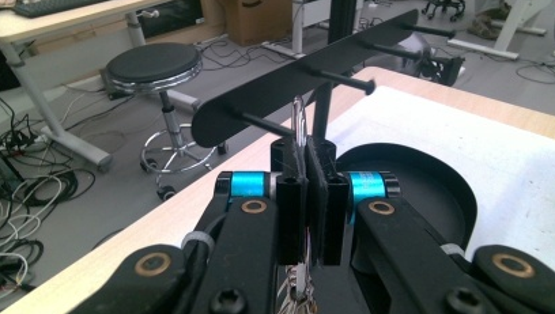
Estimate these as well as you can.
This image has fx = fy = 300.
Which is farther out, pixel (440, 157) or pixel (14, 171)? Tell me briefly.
Seen from the camera, of pixel (440, 157) and pixel (14, 171) the further one is pixel (14, 171).

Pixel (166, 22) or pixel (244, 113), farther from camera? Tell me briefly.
When pixel (166, 22) and pixel (244, 113) are compared by camera distance, the farther is pixel (166, 22).

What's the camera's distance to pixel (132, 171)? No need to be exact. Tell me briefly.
Pixel (132, 171) appears at a camera distance of 131 cm.

